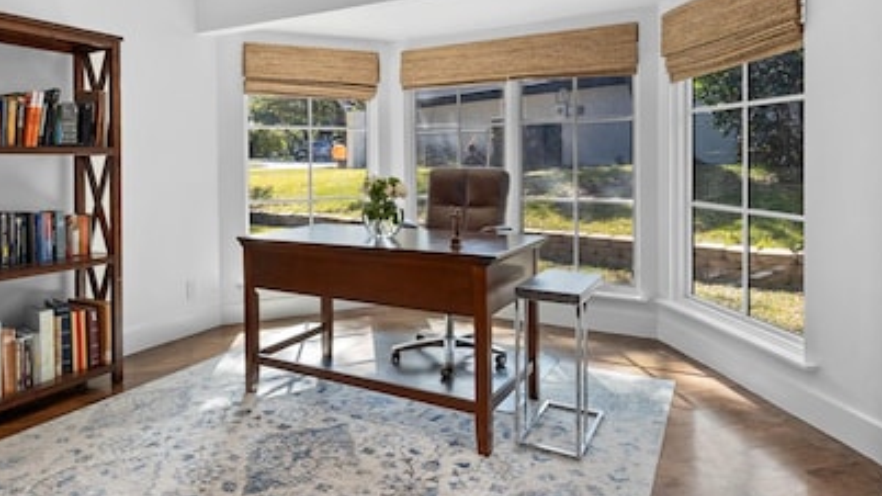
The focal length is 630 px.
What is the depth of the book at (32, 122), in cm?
306.6
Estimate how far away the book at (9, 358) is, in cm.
294.1
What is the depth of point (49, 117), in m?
3.18
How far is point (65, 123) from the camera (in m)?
3.21
